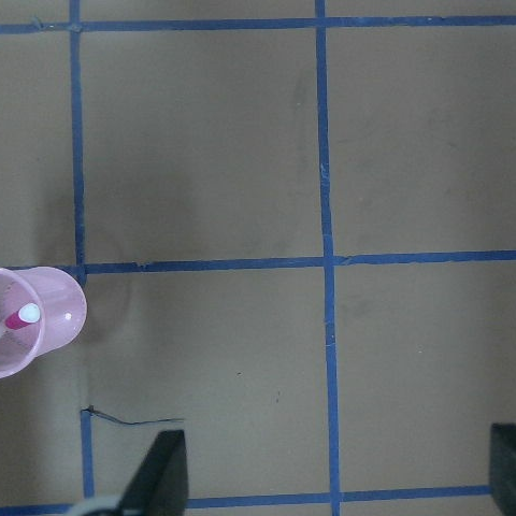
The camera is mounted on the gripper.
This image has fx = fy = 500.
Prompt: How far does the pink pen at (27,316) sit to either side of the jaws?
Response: From here, 8.4 inches left.

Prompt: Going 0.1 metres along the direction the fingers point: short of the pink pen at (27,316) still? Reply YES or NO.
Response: YES

